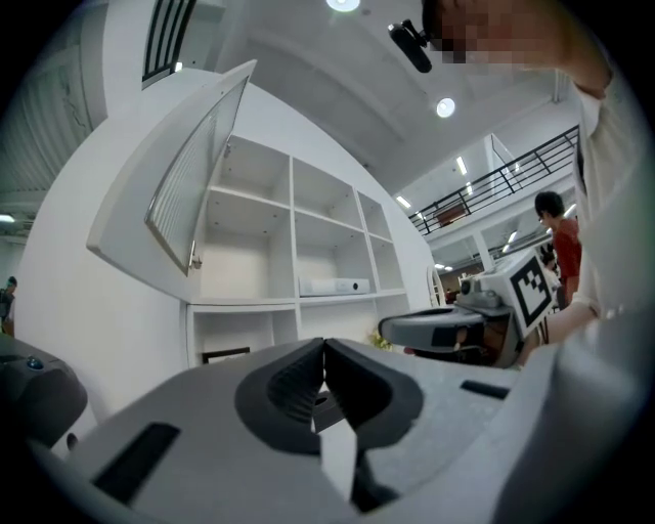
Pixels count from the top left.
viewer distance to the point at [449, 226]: 3.524 m
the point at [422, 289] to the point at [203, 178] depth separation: 1.394 m
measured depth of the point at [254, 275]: 0.587 m
